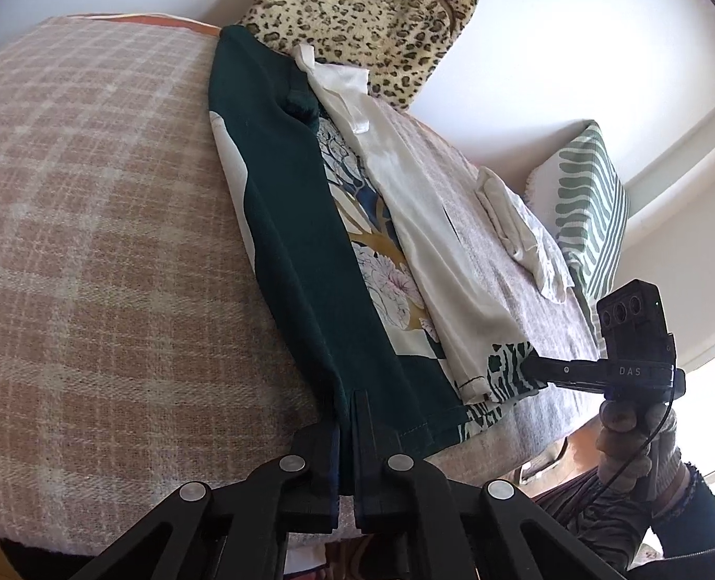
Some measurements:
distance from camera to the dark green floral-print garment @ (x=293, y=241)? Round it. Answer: approx. 7in
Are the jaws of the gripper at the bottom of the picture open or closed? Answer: Closed, or nearly closed
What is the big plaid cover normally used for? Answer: It is used to cover a bed and keep people warm.
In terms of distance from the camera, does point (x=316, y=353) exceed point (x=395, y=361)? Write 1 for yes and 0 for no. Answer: 0
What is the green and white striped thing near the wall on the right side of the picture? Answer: A pillow or cushion
